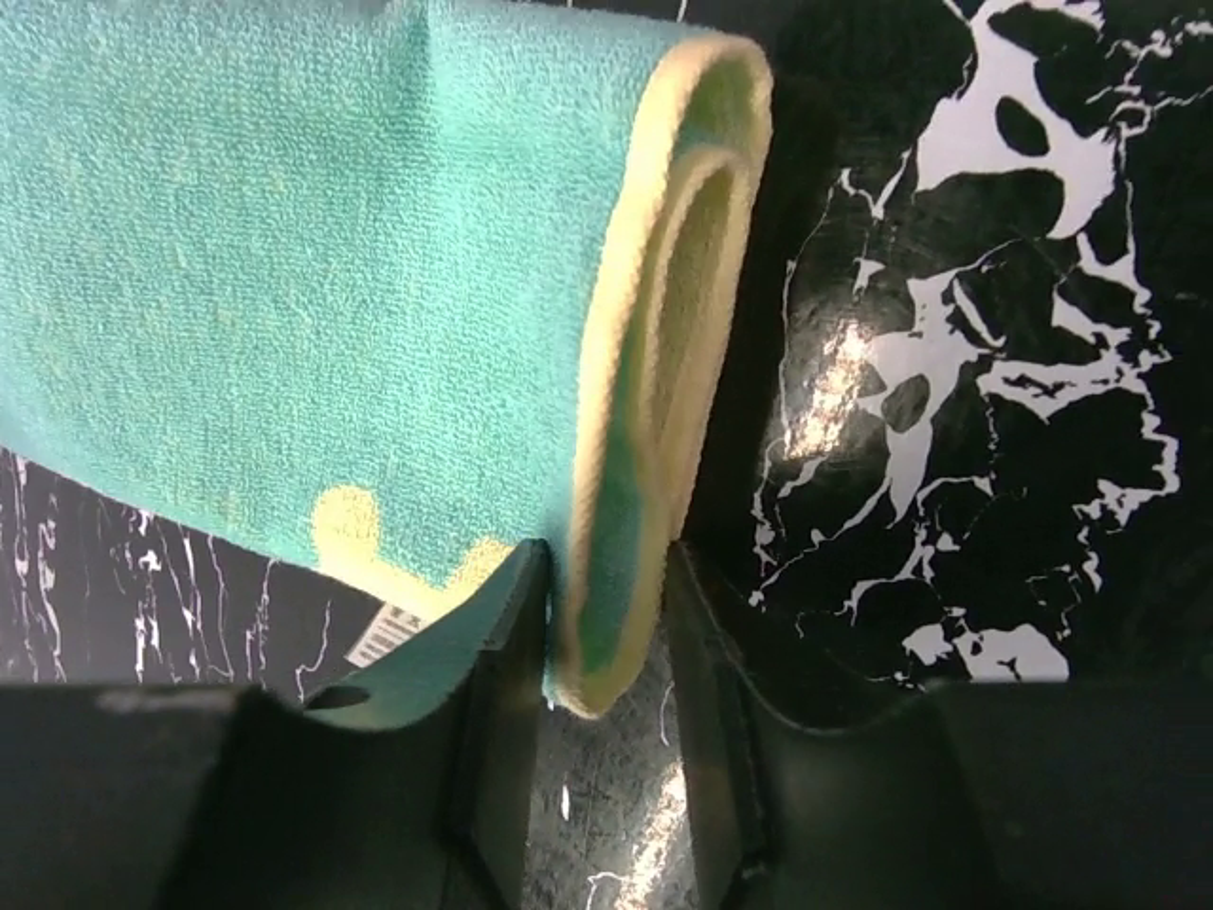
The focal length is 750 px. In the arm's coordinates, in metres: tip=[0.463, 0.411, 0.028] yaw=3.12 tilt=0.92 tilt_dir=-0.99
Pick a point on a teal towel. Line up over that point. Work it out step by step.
Teal towel: at (368, 275)
Where the gripper would land: (644, 544)
Error right in the picture ≈ -0.045 m
Error up in the picture ≈ 0.057 m
Picture right, in the arm's axes = (cos(yaw), sin(yaw)) = (cos(3.12), sin(3.12)) = (-1.000, 0.022)
Picture up, in the arm's axes = (-sin(yaw), cos(yaw)) = (-0.022, -1.000)
Move = error right × picture right + error up × picture up = -0.045 × (-1.000, 0.022) + 0.057 × (-0.022, -1.000) = (0.044, -0.058) m
Target = tip + move = (0.463, 0.411) + (0.044, -0.058) = (0.507, 0.353) m
Distance to move = √(0.044² + (-0.058)²) = 0.073 m
Lined up before moving (within 0.02 m)? 0.073 ≥ 0.02, so no
